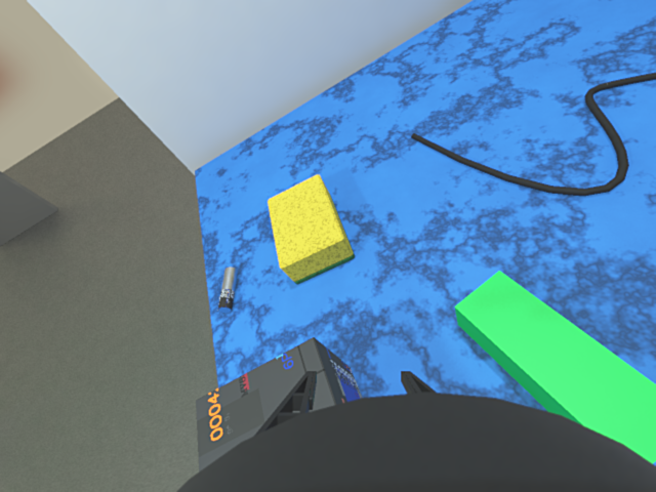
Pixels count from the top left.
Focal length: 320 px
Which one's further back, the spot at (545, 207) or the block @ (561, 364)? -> The spot at (545, 207)
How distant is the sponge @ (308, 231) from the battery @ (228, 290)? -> 111 mm
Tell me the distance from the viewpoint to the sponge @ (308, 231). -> 307 mm
